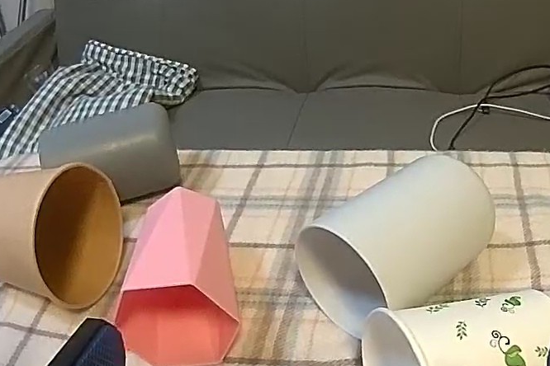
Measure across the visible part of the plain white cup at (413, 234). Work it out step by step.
Actual size ≈ 11.8 cm
Edges: (311, 295), (488, 190)
Size in pixels = √((488 − 311)² + (295 − 190)²) = 206 px
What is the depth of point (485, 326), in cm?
20.0
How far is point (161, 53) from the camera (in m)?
0.988
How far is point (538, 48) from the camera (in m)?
0.897
